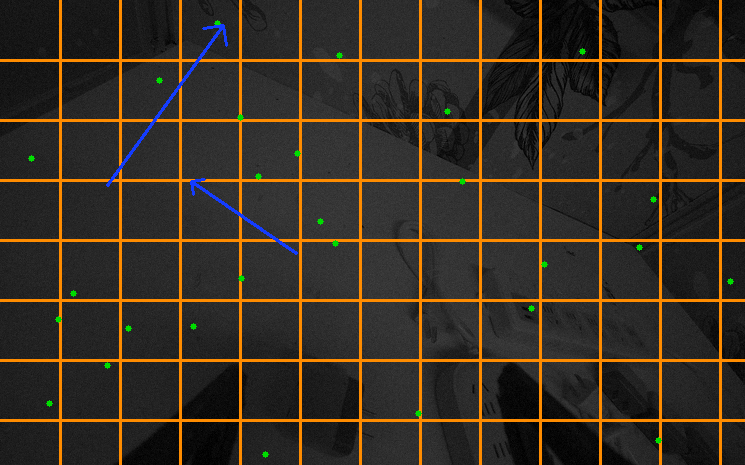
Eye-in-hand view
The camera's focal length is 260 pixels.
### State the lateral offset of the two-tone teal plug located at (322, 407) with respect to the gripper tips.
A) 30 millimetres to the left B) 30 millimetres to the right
A

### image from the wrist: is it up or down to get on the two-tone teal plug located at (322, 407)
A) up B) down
B

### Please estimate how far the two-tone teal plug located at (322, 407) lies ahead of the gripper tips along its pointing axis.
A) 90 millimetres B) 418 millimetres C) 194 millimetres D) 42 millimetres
D

